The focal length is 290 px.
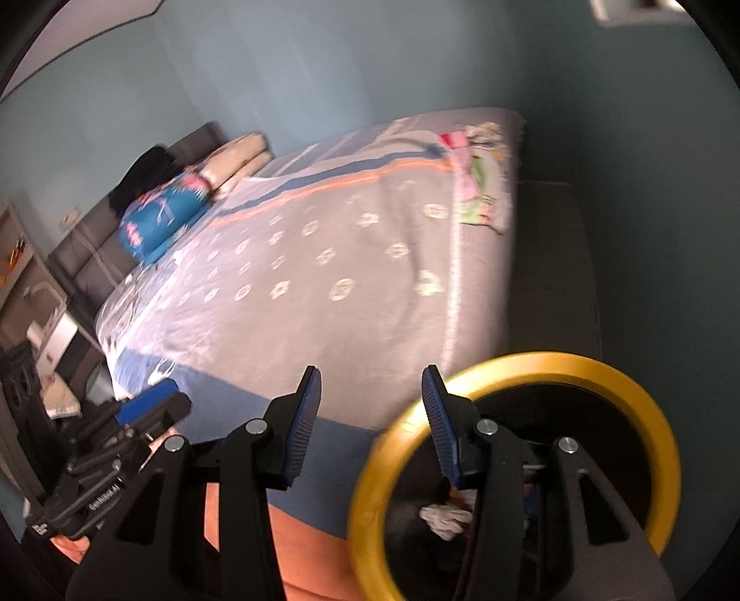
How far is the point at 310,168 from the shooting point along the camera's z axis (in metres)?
0.95

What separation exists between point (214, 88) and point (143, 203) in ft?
4.22

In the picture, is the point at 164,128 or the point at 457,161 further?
the point at 164,128

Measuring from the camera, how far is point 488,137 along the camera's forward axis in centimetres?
71.1

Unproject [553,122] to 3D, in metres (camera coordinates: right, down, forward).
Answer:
(0.946, -0.930, 1.045)

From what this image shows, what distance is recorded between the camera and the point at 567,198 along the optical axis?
117.0 centimetres

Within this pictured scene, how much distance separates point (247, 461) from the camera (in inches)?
2.63

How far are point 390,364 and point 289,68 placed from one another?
2001 mm

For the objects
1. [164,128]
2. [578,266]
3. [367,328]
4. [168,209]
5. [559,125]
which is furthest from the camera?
[164,128]

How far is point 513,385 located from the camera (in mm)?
219

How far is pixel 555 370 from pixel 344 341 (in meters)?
0.28

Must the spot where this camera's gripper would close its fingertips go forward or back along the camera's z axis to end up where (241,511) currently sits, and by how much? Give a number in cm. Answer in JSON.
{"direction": "back", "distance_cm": 7.9}

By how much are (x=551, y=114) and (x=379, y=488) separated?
166.5 cm

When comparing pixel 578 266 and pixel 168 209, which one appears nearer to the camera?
pixel 578 266

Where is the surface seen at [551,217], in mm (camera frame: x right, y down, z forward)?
(849, -389, 1119)

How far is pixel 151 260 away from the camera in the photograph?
4.344 feet

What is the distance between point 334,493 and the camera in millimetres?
249

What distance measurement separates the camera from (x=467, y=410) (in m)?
0.09

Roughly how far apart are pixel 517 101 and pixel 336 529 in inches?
67.30

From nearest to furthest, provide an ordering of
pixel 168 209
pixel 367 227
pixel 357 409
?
pixel 357 409 → pixel 367 227 → pixel 168 209

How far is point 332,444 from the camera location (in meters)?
0.29

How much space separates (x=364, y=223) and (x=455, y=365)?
37.2 centimetres

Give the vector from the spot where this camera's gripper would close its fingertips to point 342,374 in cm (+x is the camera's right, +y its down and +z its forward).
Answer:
(-4.0, 6.1, 23.0)

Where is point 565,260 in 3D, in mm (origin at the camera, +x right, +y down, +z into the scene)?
(765, -155, 932)

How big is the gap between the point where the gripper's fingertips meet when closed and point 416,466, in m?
0.14

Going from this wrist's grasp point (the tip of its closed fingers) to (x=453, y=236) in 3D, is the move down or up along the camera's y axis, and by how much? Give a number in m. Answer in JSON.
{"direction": "up", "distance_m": 0.144}
